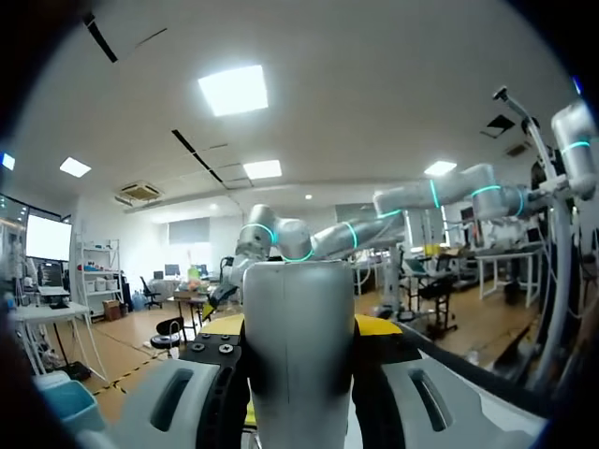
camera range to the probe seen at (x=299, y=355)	0.07 m
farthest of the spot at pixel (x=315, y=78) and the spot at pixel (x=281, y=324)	the spot at pixel (x=315, y=78)
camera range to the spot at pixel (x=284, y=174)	3.62 m
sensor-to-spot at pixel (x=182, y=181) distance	3.13 m
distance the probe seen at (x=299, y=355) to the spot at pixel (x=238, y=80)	1.92 m
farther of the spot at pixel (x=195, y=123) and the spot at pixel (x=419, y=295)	the spot at pixel (x=419, y=295)
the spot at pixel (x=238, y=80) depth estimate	1.29 m
